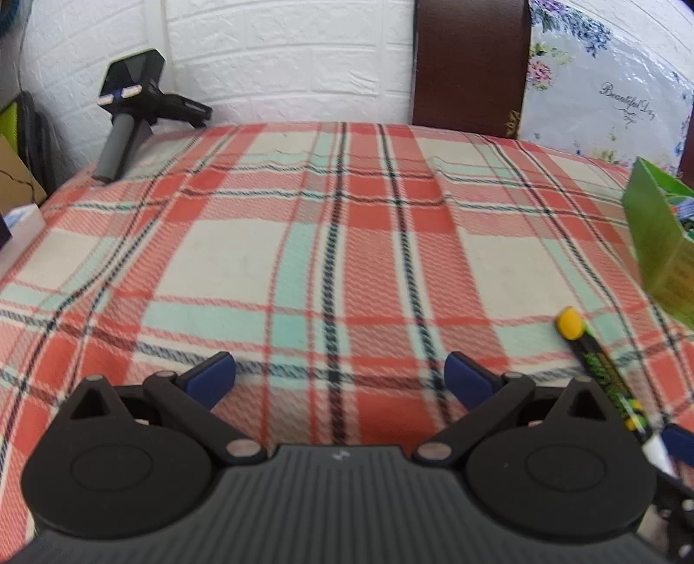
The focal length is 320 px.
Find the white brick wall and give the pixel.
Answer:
(282, 57)

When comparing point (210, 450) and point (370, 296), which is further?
point (370, 296)

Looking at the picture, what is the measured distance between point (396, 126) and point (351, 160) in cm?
15.5

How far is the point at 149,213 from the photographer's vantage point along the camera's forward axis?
248 millimetres

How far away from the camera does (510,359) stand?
0.485 feet

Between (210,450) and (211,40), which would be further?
(211,40)

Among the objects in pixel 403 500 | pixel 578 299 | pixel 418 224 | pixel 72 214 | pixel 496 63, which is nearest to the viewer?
pixel 403 500

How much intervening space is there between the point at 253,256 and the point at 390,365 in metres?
0.111

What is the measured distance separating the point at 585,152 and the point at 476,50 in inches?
10.64

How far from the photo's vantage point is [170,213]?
0.244 meters

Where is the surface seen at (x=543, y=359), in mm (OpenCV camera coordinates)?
(111, 43, 145)

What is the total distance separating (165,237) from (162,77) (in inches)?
14.24

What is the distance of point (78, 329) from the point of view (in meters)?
0.154

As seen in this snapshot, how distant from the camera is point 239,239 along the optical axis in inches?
8.51

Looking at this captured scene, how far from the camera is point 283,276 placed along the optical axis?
0.629ft

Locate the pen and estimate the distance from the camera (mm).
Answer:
[598,369], 127 mm

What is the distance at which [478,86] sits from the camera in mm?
373

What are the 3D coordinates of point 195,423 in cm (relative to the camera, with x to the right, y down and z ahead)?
(-3.5, 3.5, 6.9)

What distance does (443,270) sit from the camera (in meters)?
0.197
